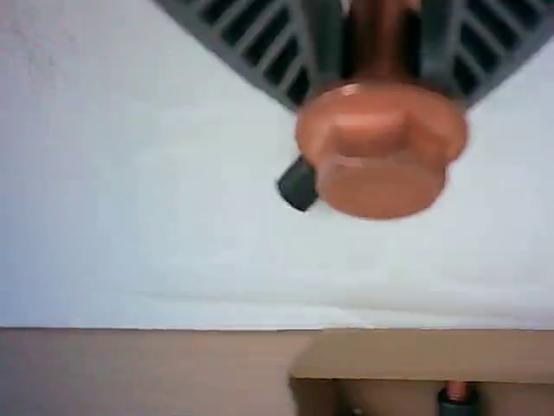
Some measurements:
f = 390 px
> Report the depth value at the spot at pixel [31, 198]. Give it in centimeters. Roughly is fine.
About 27cm.
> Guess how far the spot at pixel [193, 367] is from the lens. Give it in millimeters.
About 282mm.
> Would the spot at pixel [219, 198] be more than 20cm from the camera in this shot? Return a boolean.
True
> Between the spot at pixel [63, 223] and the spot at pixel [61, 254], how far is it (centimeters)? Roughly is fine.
About 2cm.
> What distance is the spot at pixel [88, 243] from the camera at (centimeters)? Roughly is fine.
About 28cm.
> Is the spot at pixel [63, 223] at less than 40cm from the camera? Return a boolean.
True
